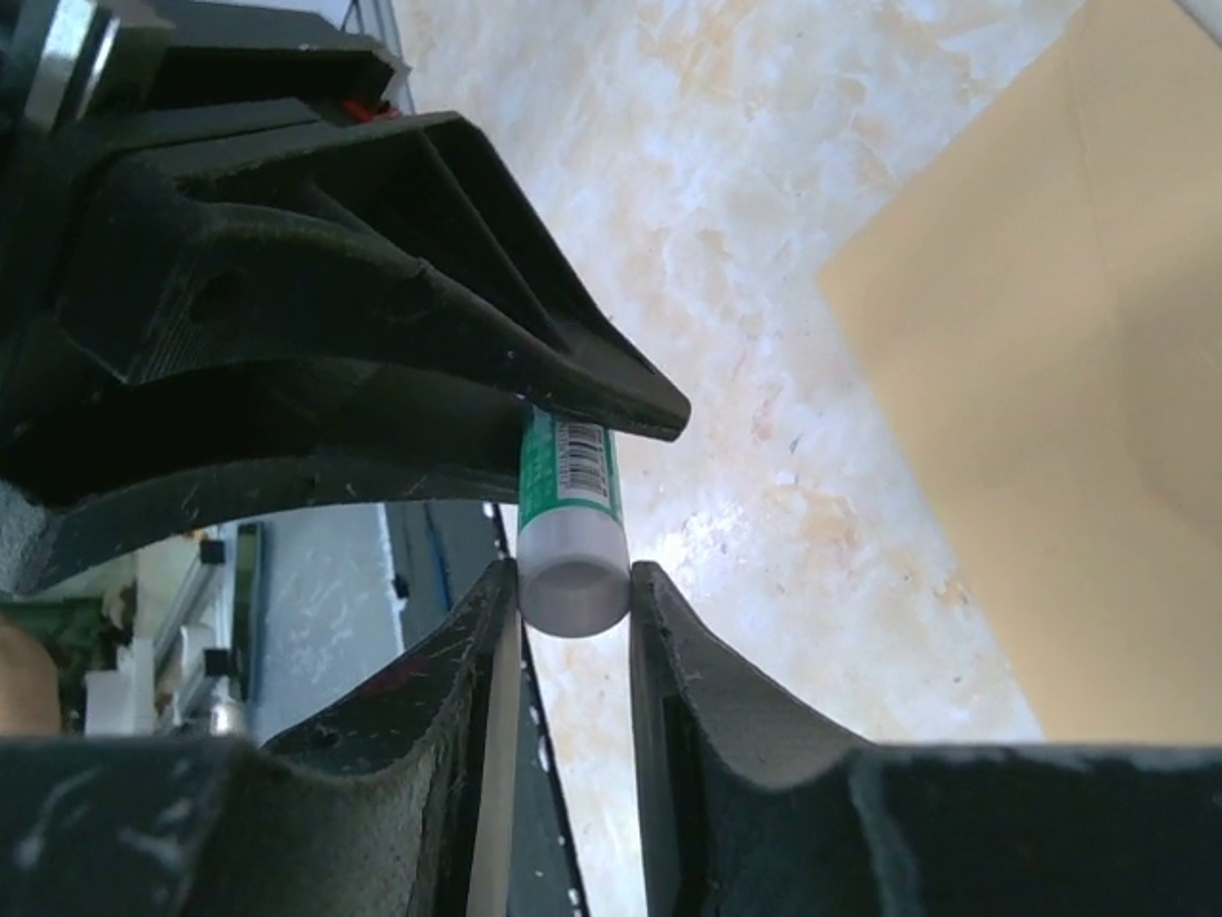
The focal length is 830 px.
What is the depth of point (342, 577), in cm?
57.6
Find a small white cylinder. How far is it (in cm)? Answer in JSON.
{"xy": [569, 514], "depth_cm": 13.9}
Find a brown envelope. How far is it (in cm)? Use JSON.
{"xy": [1121, 291], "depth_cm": 19.0}
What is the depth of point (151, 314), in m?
0.09
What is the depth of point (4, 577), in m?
0.11
